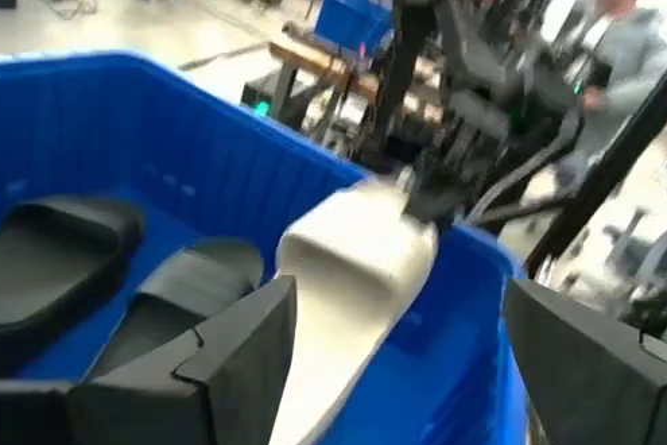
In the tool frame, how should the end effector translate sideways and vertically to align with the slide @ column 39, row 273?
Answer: 29.0 cm to the left / 10.8 cm down.
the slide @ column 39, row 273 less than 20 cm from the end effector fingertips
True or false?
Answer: False.
